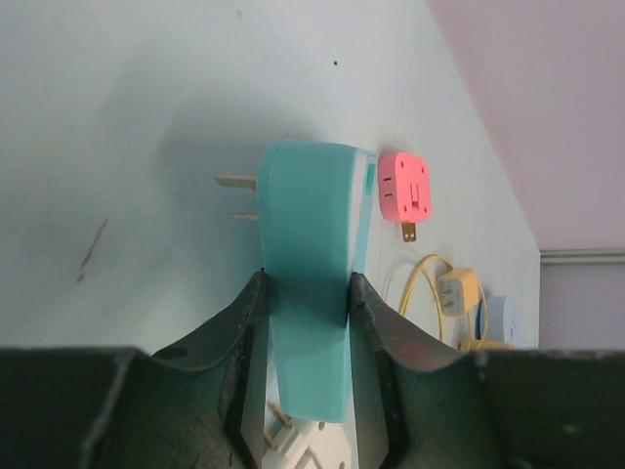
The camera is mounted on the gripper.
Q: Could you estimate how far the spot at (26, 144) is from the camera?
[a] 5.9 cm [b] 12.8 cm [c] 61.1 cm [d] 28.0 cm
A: [b]
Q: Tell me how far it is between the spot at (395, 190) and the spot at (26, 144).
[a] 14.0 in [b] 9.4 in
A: [b]
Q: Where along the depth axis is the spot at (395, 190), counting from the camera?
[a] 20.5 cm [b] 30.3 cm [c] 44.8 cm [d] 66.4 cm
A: [b]
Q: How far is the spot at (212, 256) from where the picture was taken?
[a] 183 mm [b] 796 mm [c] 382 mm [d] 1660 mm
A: [a]
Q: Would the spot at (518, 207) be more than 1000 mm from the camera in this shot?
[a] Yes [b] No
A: [b]
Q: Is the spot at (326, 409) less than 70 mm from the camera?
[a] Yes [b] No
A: [b]
